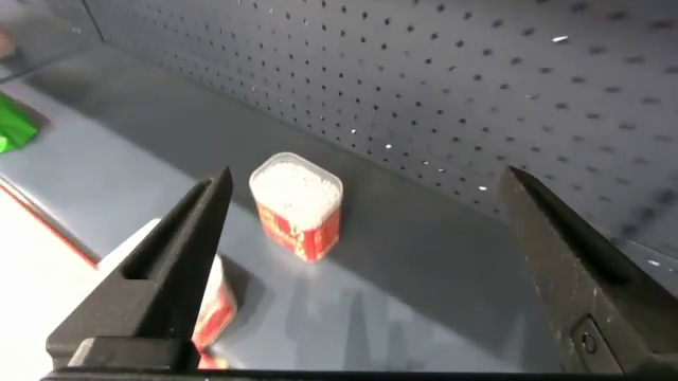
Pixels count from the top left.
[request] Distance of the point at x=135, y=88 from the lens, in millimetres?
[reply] 585 millimetres
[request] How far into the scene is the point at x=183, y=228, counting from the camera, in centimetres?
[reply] 9.4 centimetres
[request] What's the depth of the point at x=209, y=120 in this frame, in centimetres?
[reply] 52.5 centimetres
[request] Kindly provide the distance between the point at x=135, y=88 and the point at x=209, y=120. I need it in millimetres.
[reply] 173 millimetres
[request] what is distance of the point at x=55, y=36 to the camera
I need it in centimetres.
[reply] 69.9 centimetres
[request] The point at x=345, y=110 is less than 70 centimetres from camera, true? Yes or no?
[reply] yes
